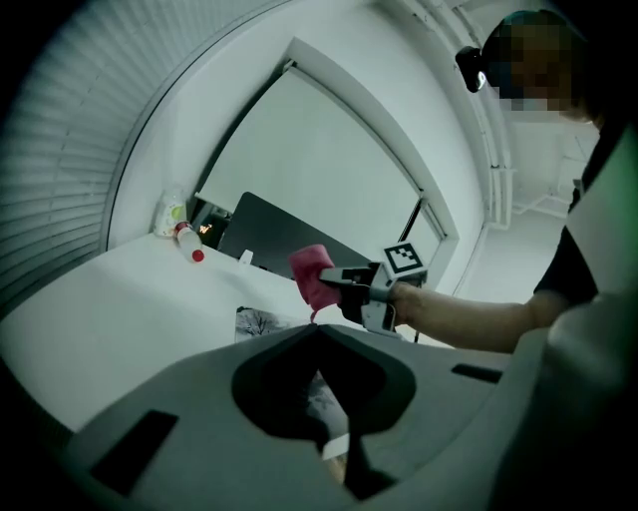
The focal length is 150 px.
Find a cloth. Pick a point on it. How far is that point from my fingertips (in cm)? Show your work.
Where the fingertips would meet: pixel (328, 321), depth ≈ 11.0 cm
Cloth: pixel (311, 259), depth ≈ 31.2 cm
Forward = object depth − fingertip depth = 31.2 − 11.0 = 20.2 cm
Right of the fingertips ≈ -2.2 cm
Down from the fingertips ≈ -3.8 cm
Distance = √(forward² + right² + down²) = √(20.2² + (-2.2)² + (-3.8)²) = 20.7 cm
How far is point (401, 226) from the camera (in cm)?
109.2
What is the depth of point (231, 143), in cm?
53.3
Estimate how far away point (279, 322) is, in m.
0.354
